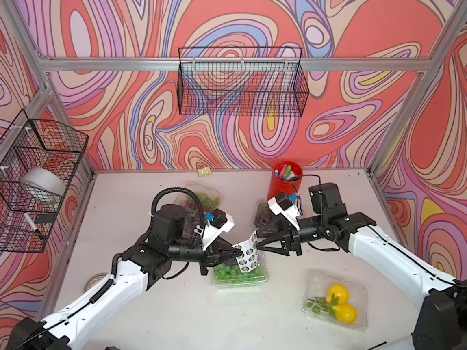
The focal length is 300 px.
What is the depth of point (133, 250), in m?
0.596
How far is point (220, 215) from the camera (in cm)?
62.5
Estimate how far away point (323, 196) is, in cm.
67.5
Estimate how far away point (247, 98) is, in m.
1.030
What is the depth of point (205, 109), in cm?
106.1
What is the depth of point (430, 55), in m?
0.898
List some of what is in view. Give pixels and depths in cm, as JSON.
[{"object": "clear box with lemons", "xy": [325, 299], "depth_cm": 85.1}]
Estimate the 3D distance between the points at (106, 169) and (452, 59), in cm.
124.7
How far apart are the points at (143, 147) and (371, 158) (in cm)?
93.0
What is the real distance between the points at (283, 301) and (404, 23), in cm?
87.6
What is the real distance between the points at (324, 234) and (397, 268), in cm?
17.9
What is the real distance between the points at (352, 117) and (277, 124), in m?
0.273
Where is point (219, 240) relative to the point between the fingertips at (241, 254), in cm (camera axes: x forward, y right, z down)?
-2.9, -5.3, -3.6
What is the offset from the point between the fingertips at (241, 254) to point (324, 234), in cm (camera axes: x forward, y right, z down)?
-4.8, 18.2, -5.3
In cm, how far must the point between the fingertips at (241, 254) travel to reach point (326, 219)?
21.1
